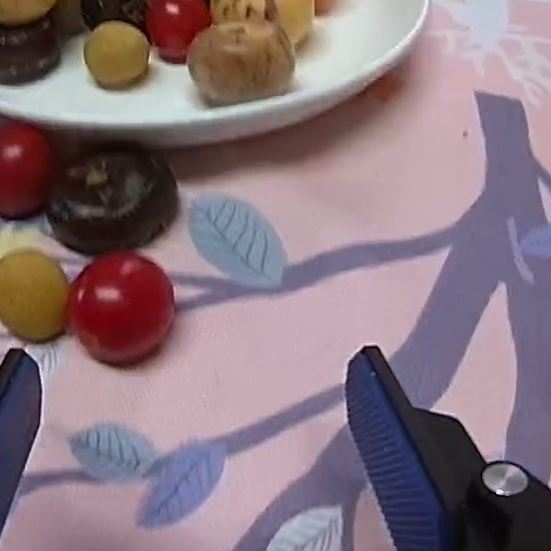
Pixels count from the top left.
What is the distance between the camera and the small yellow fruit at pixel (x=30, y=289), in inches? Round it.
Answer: 7 in
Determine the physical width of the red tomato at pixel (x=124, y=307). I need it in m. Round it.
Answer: 0.03 m
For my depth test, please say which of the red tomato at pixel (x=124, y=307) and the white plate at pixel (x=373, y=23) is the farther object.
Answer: the white plate
